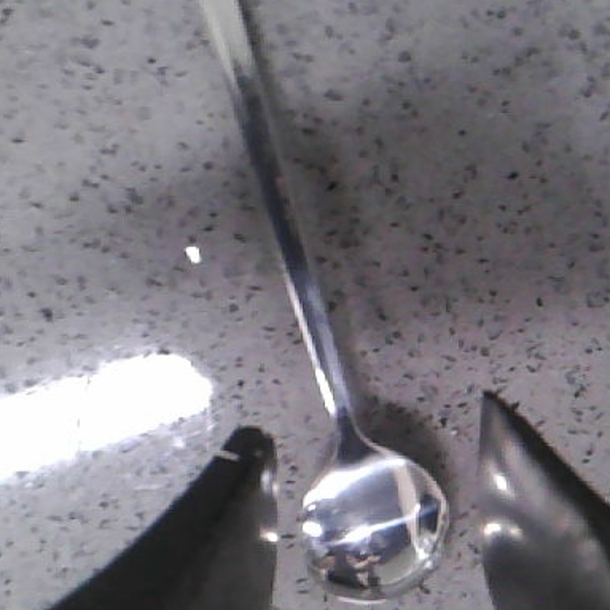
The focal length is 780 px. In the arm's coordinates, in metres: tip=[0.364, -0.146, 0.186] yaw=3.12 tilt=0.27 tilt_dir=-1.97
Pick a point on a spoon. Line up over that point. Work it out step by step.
Spoon: at (343, 446)
Where the gripper would land: (352, 364)
Offset right in the image: about -0.004 m
Offset up in the image: about -0.020 m
Image right, in the arm's axes = (cos(yaw), sin(yaw)) = (cos(3.12), sin(3.12)) = (-1.000, 0.022)
Image up, in the arm's axes = (-sin(yaw), cos(yaw)) = (-0.022, -1.000)
Move = offset right * image right + offset up * image up = -0.004 * (-1.000, 0.022) + (-0.020) * (-0.022, -1.000) = (0.004, 0.020) m
New position = tip + move = (0.364, -0.146) + (0.004, 0.020) = (0.368, -0.126) m
Length of the move = sqrt(0.004^2 + 0.020^2) = 0.02040 m
Lined up before moving (within 0.02 m)? 0.02040 >= 0.02, so no
